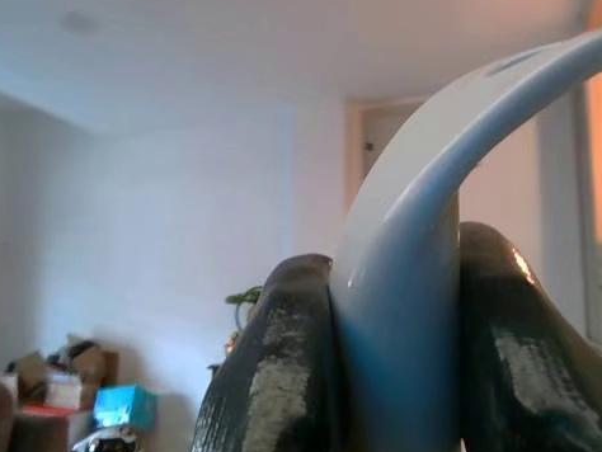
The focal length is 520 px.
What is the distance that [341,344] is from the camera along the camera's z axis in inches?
2.84

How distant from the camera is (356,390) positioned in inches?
2.93

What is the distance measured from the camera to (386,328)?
0.07 meters

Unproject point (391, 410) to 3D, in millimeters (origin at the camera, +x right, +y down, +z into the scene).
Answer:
(14, 28, 76)

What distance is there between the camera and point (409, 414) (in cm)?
7.6

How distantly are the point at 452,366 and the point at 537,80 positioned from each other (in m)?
0.04

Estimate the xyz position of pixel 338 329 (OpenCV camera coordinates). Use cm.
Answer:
(0.5, 1.5, 7.2)

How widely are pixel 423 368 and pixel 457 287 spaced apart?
1.3 centimetres

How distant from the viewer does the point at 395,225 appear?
0.07 metres

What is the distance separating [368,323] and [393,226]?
0.046 ft

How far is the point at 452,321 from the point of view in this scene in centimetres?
7.0

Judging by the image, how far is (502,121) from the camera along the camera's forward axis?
64 mm

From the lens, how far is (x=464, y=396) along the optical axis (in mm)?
71

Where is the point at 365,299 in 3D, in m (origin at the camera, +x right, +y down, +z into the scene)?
(0.009, 0.010, 0.070)

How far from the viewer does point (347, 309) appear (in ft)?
0.24
